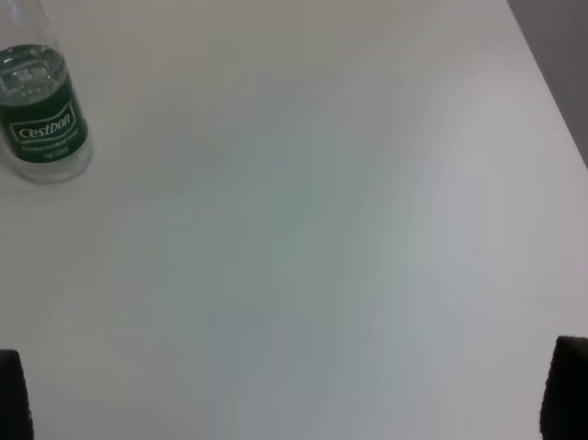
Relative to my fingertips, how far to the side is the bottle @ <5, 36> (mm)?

144 mm to the left

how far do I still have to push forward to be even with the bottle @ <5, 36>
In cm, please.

25.0 cm

